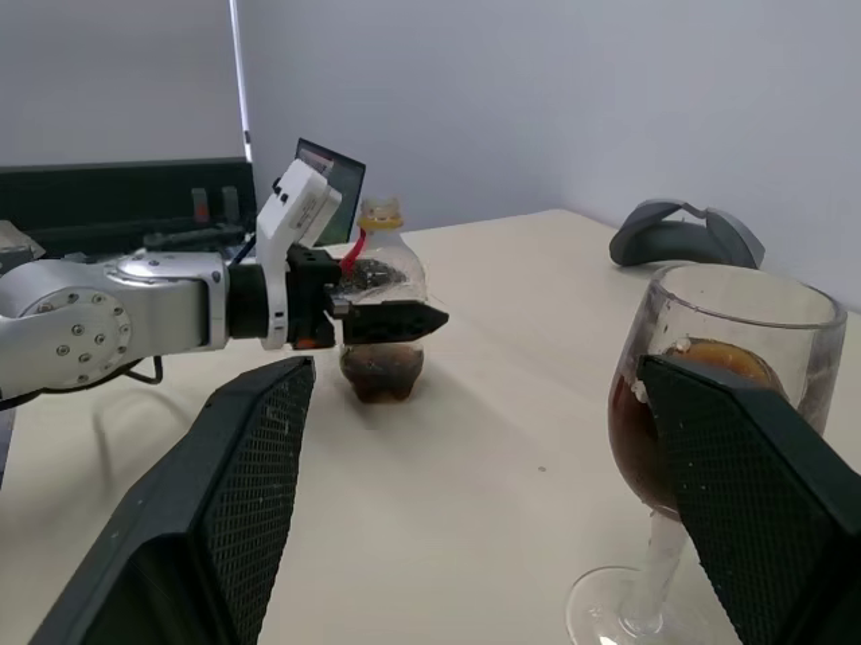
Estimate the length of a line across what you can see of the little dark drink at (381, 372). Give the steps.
True size ≈ 5.8 cm
Endpoints: (342, 372), (420, 372)
Apparent size = 420 − 342 = 78 px
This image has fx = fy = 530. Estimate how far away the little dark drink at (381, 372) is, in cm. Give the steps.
Depth = focal length × true size / apparent size = 530 × 5.8 / 78 = 39.4 cm
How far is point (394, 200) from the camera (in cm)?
36.7
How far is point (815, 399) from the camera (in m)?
0.163
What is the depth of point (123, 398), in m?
0.397
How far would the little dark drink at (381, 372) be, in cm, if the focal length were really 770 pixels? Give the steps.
Depth = focal length × true size / apparent size = 770 × 5.8 / 78 = 57.3 cm
